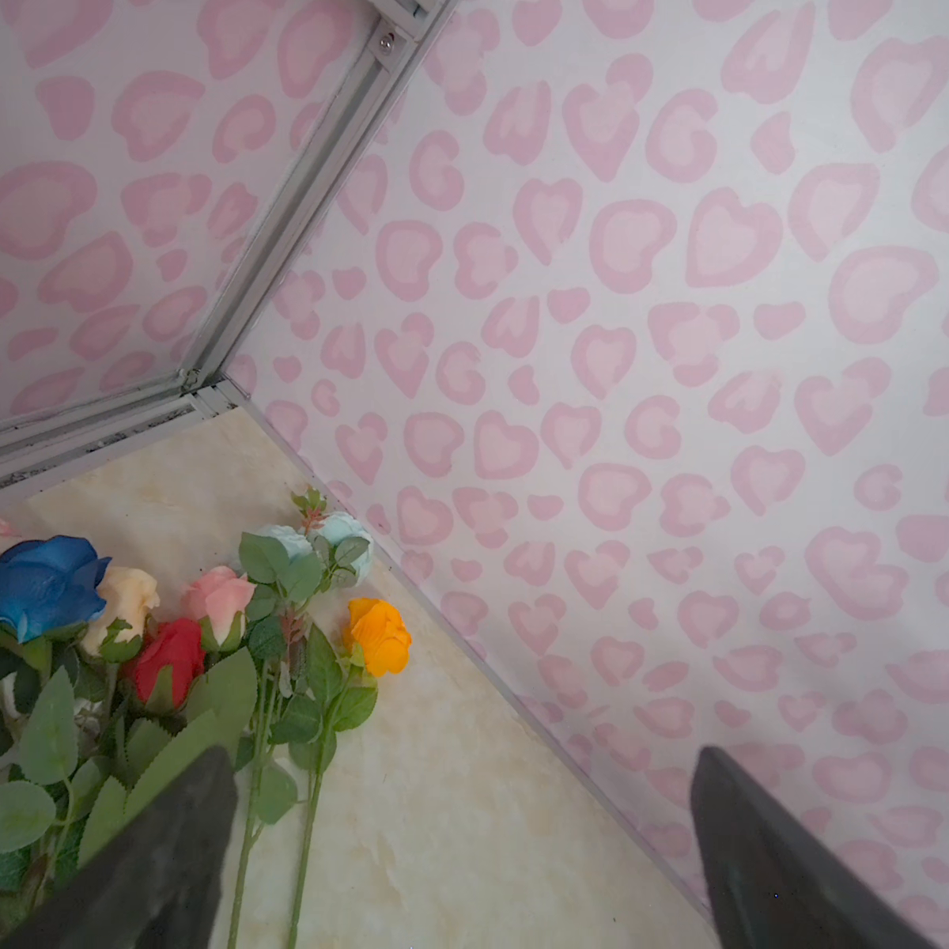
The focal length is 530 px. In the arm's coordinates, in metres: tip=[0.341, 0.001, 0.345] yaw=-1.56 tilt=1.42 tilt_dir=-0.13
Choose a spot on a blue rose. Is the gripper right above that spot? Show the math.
Blue rose: pixel (37, 591)
Going straight down, the gripper lands: below the image
Error right in the image ≈ -0.080 m
Error up in the image ≈ 0.145 m
Image right, in the arm's axes = (cos(yaw), sin(yaw)) = (cos(-1.56), sin(-1.56)) = (0.011, -1.000)
Image up, in the arm's axes = (-sin(yaw), cos(yaw)) = (1.000, 0.011)
Move = error right × image right + error up × image up = -0.080 × (0.011, -1.000) + 0.145 × (1.000, 0.011) = (0.144, 0.082) m
New position = tip + move = (0.341, 0.001) + (0.144, 0.082) = (0.485, 0.083) m
Distance to move = √(0.144² + 0.082²) = 0.166 m
Lined up (within 0.02 m)? 0.166 ≥ 0.02, so no
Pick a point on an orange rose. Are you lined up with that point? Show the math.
Orange rose: pixel (375, 630)
Going straight down, the gripper lands: below the image
Error right in the image ≈ 0.157 m
Error up in the image ≈ 0.259 m
Image right, in the arm's axes = (cos(yaw), sin(yaw)) = (cos(-1.56), sin(-1.56)) = (0.011, -1.000)
Image up, in the arm's axes = (-sin(yaw), cos(yaw)) = (1.000, 0.011)
Move = error right × image right + error up × image up = 0.157 × (0.011, -1.000) + 0.259 × (1.000, 0.011) = (0.261, -0.154) m
New position = tip + move = (0.341, 0.001) + (0.261, -0.154) = (0.602, -0.153) m
Distance to move = √(0.261² + (-0.154)²) = 0.303 m
Lined up (within 0.02 m)? 0.303 ≥ 0.02, so no
